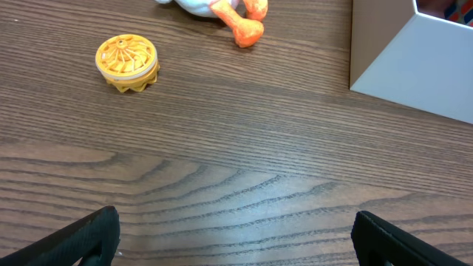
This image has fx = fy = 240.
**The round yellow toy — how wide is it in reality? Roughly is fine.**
5 cm

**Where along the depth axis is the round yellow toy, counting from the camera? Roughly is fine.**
20 cm

